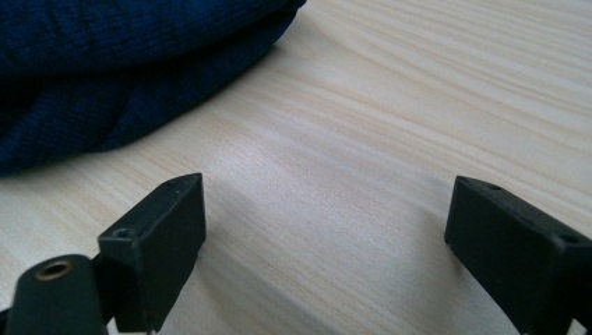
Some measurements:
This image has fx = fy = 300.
Q1. Between pixel (272, 148) and pixel (388, 55), what's closest to the camera?
A1. Pixel (272, 148).

Q2. Please report the distance between the lens and pixel (239, 17).
A2. Around 122 mm.

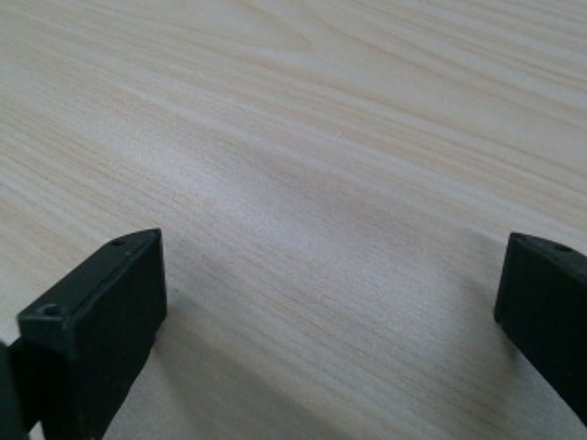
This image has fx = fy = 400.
Q3. Between pixel (408, 77) and pixel (140, 327), what's closest to the camera?
A3. Pixel (140, 327).

Q4. Please report the distance between the lens and pixel (536, 98).
A4. Around 140 mm.

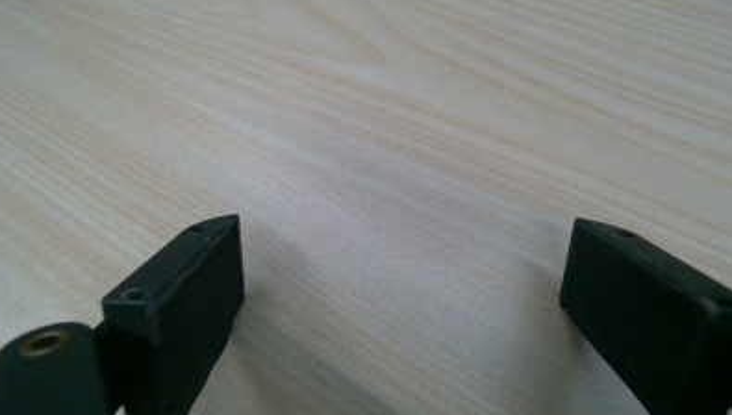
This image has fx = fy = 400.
Q5. Between pixel (230, 191) and pixel (143, 406), what's closest to the camera?
A5. Pixel (143, 406).

Q6. Please report the distance between the lens and pixel (327, 43).
A6. Around 149 mm.

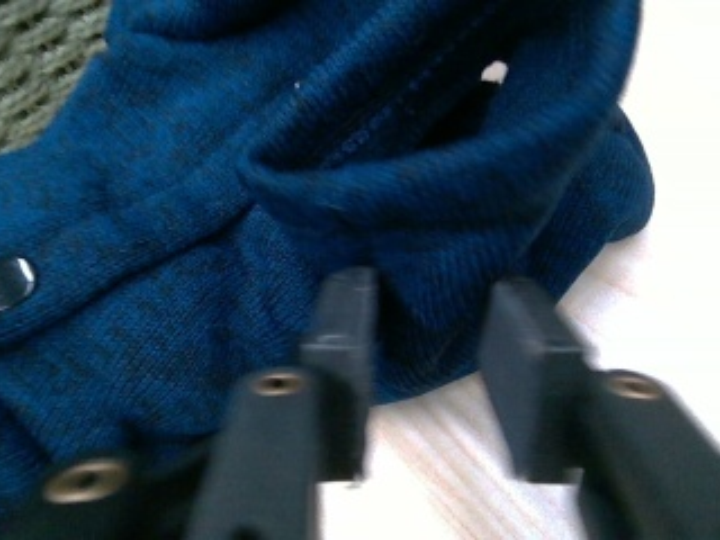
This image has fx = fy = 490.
Q7. Between pixel (347, 331) and pixel (230, 248), what's closest to the camera?
A7. Pixel (347, 331).

Q8. Please report the distance between the lens and pixel (703, 284).
A8. Around 145 mm.

